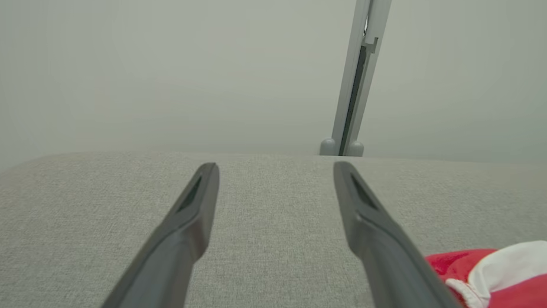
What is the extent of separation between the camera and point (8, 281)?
0.755 feet

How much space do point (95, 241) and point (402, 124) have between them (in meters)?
0.719

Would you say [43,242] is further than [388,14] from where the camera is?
No

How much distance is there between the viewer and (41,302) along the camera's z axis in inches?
8.49

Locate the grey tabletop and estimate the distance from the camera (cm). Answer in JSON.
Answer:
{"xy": [54, 231], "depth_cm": 27.9}

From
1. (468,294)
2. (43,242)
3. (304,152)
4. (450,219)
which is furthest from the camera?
(304,152)

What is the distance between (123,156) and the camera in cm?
42.7

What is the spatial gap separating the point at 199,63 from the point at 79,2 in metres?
0.270

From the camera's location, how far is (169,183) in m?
0.356

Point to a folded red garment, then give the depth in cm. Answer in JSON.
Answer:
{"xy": [543, 302], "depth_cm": 18.8}

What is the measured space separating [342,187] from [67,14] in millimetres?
759

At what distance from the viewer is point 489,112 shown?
0.732 metres

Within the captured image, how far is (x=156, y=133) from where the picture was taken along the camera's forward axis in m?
0.759

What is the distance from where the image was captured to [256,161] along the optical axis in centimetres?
41.9

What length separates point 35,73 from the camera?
0.669 metres

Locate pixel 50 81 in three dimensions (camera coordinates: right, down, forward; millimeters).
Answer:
(-527, -171, 682)

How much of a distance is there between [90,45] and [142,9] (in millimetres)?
148

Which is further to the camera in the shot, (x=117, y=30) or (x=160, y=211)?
(x=117, y=30)

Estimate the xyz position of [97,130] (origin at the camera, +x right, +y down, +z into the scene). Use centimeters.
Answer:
(-45.3, -6.1, 75.0)
